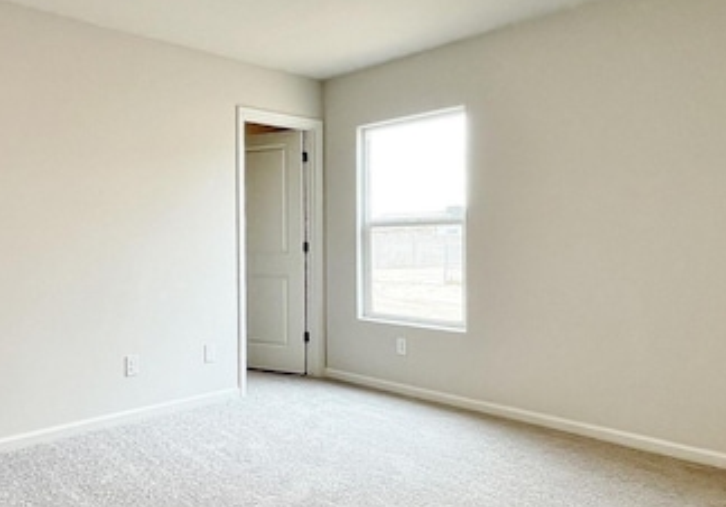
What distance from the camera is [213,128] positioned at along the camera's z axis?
170 inches

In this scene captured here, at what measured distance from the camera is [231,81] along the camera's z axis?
4.43 m

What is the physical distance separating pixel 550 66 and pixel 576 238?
3.39ft

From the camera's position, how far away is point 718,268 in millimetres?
3521

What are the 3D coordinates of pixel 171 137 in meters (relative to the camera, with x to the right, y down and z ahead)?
(-1.29, -0.78, 4.02)

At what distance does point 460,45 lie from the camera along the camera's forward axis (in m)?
4.35

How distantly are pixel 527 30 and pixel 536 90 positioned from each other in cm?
38

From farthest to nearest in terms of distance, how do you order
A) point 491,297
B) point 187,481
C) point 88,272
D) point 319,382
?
point 319,382
point 491,297
point 88,272
point 187,481

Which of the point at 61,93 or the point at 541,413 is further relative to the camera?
the point at 541,413

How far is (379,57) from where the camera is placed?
4.62m

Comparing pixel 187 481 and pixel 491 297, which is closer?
pixel 187 481

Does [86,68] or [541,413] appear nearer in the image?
[86,68]

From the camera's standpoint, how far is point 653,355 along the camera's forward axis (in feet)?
12.3

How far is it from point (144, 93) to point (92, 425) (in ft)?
6.85

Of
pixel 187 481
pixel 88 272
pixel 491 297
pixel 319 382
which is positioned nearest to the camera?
pixel 187 481

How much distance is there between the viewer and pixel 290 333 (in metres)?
5.37

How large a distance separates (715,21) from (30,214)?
12.1 ft

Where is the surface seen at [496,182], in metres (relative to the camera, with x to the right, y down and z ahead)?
(0.81, -0.47, 4.25)

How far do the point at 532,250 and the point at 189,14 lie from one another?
2510 millimetres

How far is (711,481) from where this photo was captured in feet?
11.0

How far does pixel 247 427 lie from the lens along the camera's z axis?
387 cm

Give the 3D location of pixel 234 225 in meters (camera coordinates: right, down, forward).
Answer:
(-0.96, -0.21, 4.50)

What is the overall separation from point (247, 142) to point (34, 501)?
3.45m
